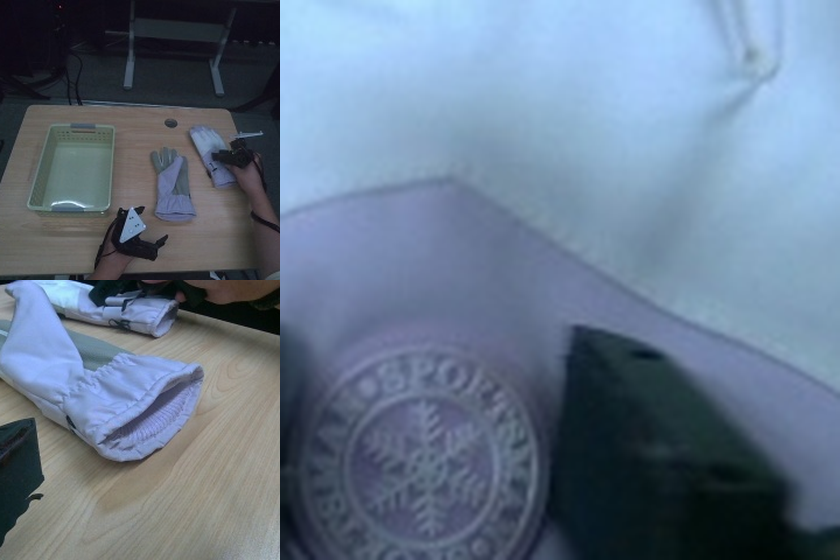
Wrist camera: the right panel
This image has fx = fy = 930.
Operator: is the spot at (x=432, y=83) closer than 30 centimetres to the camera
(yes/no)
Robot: Yes
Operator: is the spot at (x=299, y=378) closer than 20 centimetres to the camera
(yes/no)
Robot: Yes
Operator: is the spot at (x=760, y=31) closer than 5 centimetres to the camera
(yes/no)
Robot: No
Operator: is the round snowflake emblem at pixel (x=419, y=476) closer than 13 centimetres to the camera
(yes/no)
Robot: Yes
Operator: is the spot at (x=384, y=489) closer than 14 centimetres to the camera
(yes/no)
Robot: Yes
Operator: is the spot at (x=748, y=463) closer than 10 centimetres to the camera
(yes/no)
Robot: Yes
